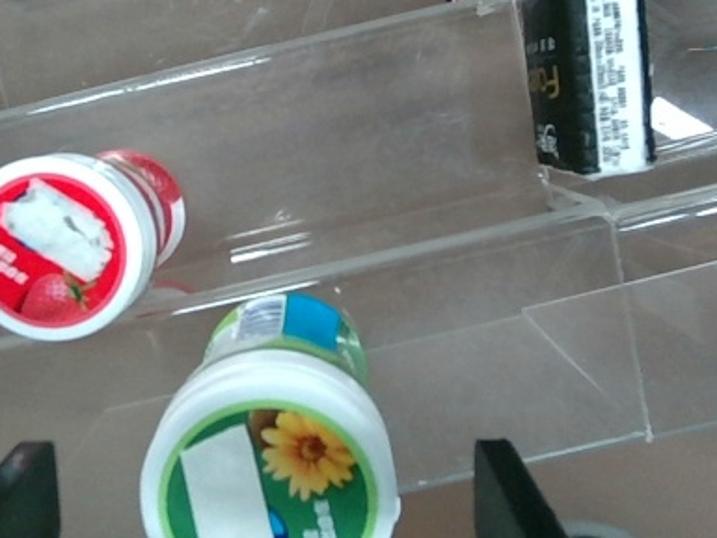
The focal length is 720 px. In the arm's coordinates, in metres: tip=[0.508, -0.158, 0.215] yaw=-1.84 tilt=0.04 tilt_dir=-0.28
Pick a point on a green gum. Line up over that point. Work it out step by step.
Green gum: at (270, 477)
Spot straight below the gripper: (269, 448)
Gap right in the image ~ 0.001 m
Gap up in the image ~ -0.003 m
Image right, in the arm's axes = (cos(yaw), sin(yaw)) = (cos(-1.84), sin(-1.84)) = (-0.266, -0.964)
Image up, in the arm's axes = (-sin(yaw), cos(yaw)) = (0.964, -0.266)
Move = gap right * image right + gap up * image up = 0.001 * (-0.266, -0.964) + (-0.003) * (0.964, -0.266) = (-0.003, 0.000) m
Target = tip + move = (0.508, -0.158) + (-0.003, 0.000) = (0.505, -0.158) m
Length of the move = sqrt((-0.003)**2 + 0.000**2) = 0.003 m
Lined up before moving (within 0.02 m)? 0.003 < 0.02, so yes
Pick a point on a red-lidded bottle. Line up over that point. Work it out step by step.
Red-lidded bottle: at (66, 242)
Spot straight below the gripper: (269, 448)
Gap right in the image ~ -0.060 m
Gap up in the image ~ 0.038 m
Image right, in the arm's axes = (cos(yaw), sin(yaw)) = (cos(-1.84), sin(-1.84)) = (-0.266, -0.964)
Image up, in the arm's axes = (-sin(yaw), cos(yaw)) = (0.964, -0.266)
Move = gap right * image right + gap up * image up = -0.060 * (-0.266, -0.964) + 0.038 * (0.964, -0.266) = (0.053, 0.048) m
Target = tip + move = (0.508, -0.158) + (0.053, 0.048) = (0.561, -0.110) m
Length of the move = sqrt(0.053**2 + 0.048**2) = 0.072 m
Lined up before moving (within 0.02 m)? 0.072 >= 0.02, so no
